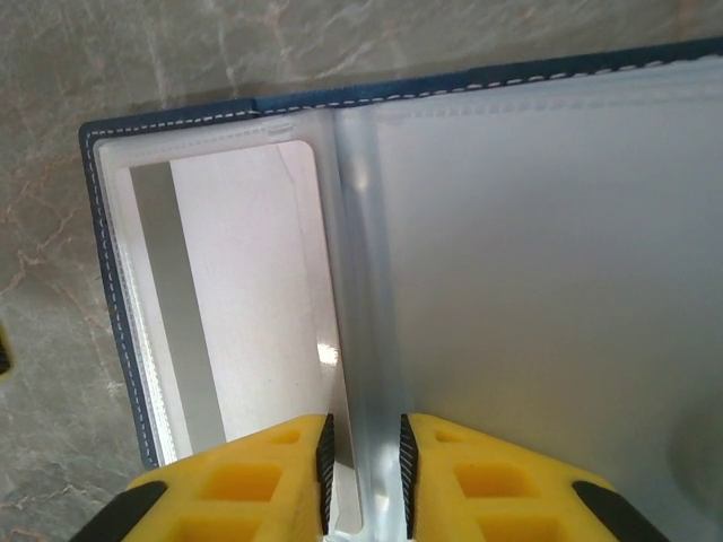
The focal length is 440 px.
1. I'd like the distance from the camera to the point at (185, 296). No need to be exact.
0.10 m
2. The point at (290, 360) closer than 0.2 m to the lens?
yes
